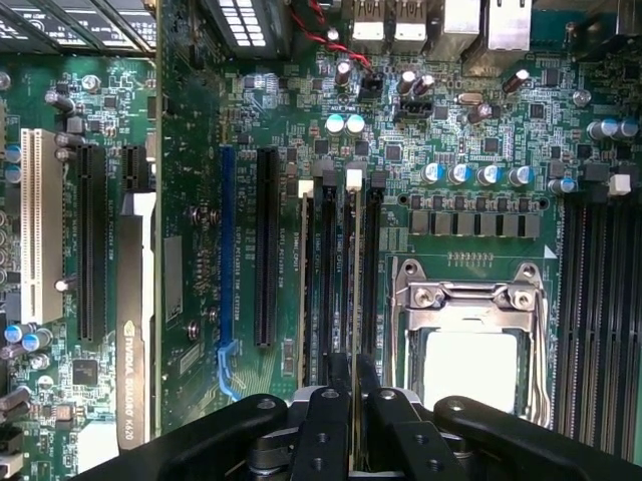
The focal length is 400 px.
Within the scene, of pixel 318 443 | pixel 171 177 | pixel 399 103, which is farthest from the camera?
pixel 399 103

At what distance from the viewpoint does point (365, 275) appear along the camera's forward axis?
0.602 feet

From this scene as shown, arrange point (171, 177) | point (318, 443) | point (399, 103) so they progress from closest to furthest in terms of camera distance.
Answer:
point (318, 443), point (171, 177), point (399, 103)

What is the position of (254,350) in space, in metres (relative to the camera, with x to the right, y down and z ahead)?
(-0.031, 0.050, 0.188)

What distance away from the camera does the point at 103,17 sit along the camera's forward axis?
0.15 metres

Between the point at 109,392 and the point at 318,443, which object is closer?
the point at 318,443

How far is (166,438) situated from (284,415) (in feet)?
0.09

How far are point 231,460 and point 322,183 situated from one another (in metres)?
0.12

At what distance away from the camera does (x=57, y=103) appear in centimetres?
17.4

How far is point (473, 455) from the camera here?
95 mm

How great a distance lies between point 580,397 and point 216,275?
0.18 metres

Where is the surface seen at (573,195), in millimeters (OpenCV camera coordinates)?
(117, -23, 180)

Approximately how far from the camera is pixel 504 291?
0.18m

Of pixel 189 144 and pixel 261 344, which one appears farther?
pixel 261 344

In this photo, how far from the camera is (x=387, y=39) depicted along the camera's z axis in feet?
0.57

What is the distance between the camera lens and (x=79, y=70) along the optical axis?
18.2 cm

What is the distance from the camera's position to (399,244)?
0.18 metres

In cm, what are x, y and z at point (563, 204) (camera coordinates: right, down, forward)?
(11.5, -1.9, 18.5)

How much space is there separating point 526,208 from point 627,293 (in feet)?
0.21

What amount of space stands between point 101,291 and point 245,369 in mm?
77

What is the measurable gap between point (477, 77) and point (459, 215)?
2.58 inches

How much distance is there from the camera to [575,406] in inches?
7.37

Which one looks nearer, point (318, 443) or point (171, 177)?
point (318, 443)
